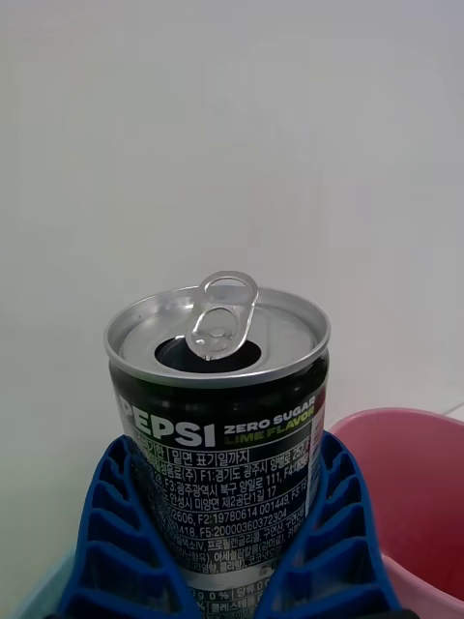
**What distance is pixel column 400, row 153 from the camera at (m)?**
0.39 metres

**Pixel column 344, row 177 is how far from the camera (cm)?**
36 centimetres

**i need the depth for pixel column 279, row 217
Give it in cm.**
34 centimetres

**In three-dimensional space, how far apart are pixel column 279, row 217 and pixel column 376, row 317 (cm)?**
20 centimetres

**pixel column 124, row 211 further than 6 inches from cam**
yes

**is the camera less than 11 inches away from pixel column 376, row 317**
no

